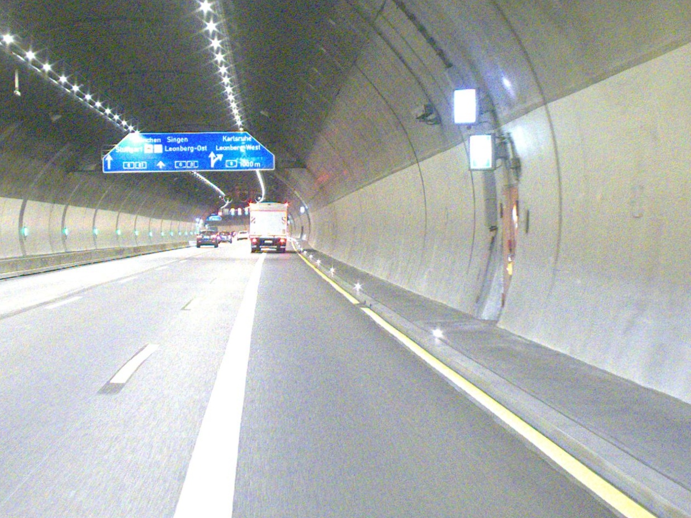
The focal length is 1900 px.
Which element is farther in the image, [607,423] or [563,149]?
[563,149]

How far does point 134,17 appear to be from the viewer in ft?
201

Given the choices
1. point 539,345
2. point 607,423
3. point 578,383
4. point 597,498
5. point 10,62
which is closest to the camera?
point 597,498

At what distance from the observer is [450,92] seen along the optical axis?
34667mm

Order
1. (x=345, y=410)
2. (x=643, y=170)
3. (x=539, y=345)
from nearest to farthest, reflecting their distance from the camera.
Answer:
1. (x=345, y=410)
2. (x=643, y=170)
3. (x=539, y=345)

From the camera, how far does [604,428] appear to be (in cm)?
1412

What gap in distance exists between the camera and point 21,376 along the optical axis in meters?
19.5

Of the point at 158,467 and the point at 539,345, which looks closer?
the point at 158,467

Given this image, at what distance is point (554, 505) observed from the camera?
10.7 m

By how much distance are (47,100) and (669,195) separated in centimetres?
6188

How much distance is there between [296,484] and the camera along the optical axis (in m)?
11.4

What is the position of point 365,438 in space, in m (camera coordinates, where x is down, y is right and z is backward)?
(1.34, 0.15, -14.31)

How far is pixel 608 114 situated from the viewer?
2099cm

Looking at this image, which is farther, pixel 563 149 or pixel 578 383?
pixel 563 149

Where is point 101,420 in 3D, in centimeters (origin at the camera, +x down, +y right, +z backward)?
(128, -194, -1499)

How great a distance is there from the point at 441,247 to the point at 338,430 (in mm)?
29287

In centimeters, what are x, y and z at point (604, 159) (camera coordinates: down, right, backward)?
(-112, 294, -2166)

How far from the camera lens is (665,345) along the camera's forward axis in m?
17.4

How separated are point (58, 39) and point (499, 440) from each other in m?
50.5

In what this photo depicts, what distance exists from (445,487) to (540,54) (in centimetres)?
1312

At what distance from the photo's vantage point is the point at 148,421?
1514cm

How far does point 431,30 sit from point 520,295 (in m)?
5.01

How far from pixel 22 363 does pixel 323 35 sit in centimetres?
2653
